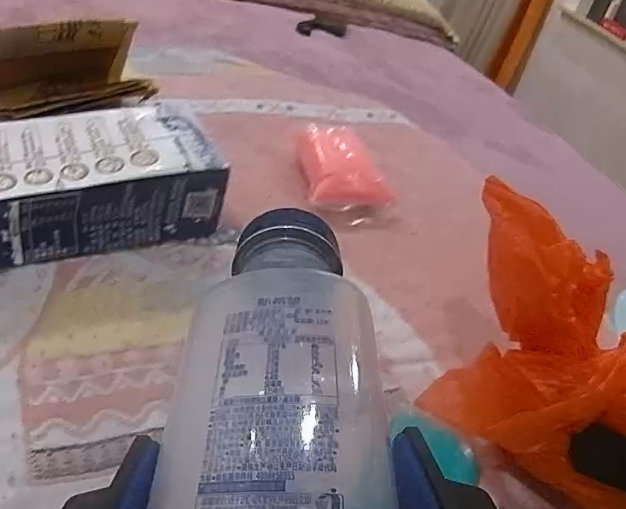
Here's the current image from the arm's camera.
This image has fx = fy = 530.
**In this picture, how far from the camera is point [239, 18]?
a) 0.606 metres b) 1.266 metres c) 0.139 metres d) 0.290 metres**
b

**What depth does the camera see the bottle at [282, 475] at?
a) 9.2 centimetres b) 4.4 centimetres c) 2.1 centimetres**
a

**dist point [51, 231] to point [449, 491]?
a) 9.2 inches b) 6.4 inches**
b

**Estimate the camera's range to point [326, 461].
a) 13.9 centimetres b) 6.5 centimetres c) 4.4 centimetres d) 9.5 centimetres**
d

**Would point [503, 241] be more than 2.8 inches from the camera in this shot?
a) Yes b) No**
a

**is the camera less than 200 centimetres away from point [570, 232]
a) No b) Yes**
b

